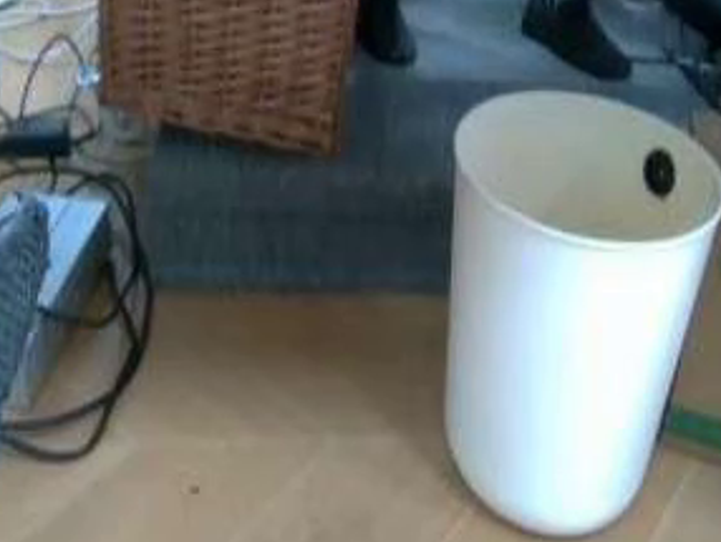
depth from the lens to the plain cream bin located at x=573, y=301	64.5 cm
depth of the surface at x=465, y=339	73.7 cm
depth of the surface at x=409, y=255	101.5 cm
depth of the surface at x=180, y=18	92.8 cm
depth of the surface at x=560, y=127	81.2 cm
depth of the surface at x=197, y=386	88.1 cm
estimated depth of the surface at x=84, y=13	163.9 cm
